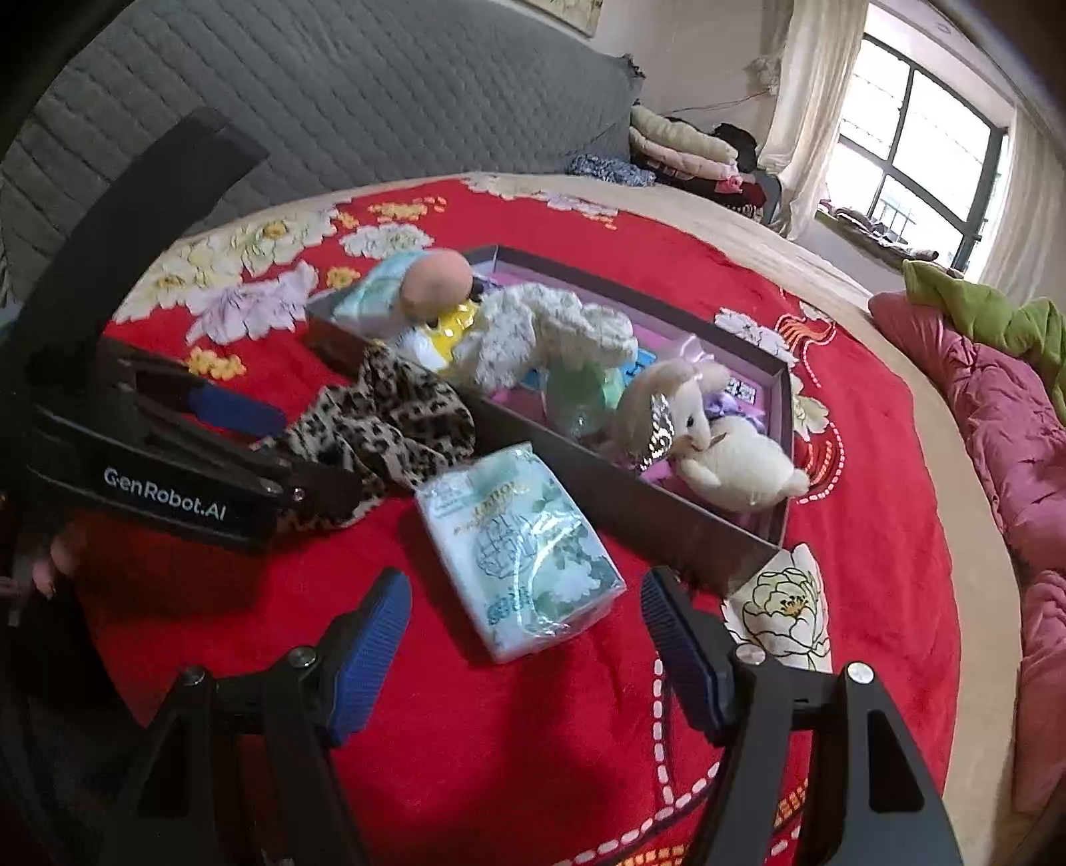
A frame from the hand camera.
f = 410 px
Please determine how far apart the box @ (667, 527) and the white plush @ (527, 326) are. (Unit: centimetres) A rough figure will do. 11 cm
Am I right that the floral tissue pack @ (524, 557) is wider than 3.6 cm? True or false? True
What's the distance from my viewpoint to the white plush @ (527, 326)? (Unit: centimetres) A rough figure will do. 17 cm
